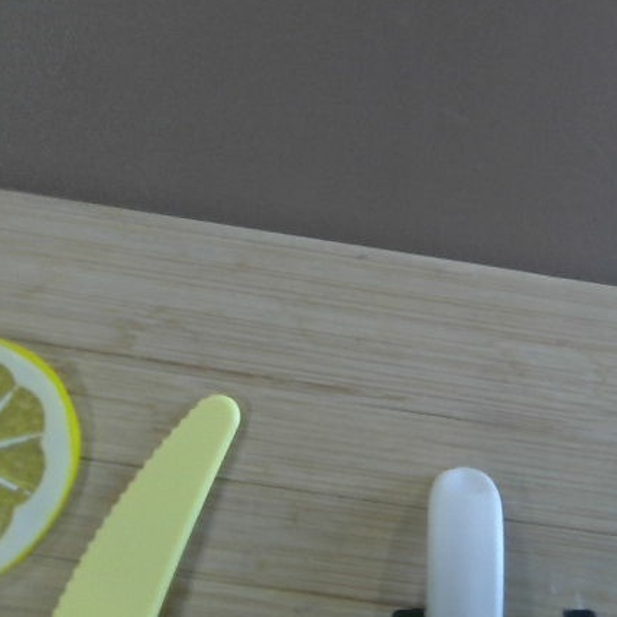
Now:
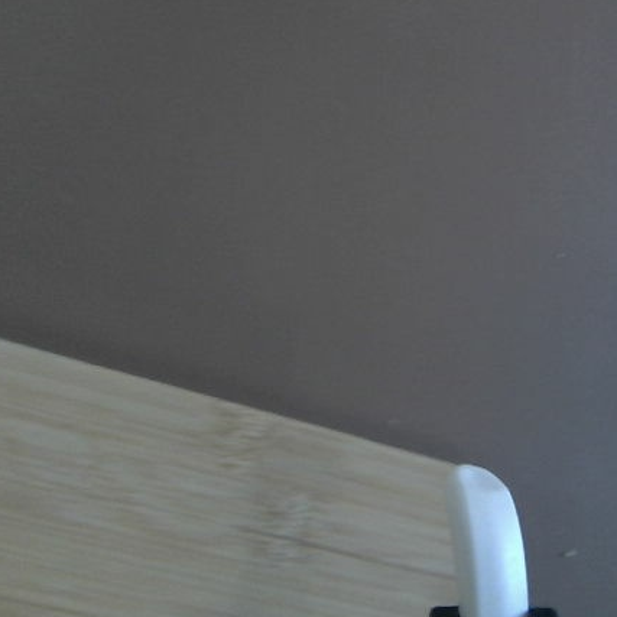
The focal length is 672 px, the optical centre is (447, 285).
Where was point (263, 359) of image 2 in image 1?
out of view
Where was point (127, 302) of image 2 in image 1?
[561, 217]
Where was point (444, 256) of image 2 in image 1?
out of view
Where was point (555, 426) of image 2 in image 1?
out of view
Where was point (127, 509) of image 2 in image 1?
out of view
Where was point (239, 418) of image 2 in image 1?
out of view
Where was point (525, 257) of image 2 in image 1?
out of view
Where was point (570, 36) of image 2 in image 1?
out of view
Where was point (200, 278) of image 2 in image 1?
out of view
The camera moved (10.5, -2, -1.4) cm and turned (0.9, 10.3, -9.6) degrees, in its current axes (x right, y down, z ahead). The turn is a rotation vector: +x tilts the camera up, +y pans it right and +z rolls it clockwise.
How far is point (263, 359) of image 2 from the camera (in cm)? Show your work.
Match in image 1: out of view, so can't triangulate
Depth ≈ 22.9 cm
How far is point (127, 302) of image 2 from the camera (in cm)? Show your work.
Match in image 1: (561, 217)
Lens distortion: small
Without the rotation = (561, 217) rotated by (-0.9, -10.3, 9.6) degrees = (448, 238)
Parallax in x = 448 - 127 = 321 px
Pixels from centre = 448 - 447 = 1 px
Depth = (focal length × move right - pixels from centre × move ahead) / parallax = (672 × 10.5 - 1 × (-1.4)) / 321 = (7056 - (-1.4)) / 321 = 7057.4 / 321 = 22.0 cm
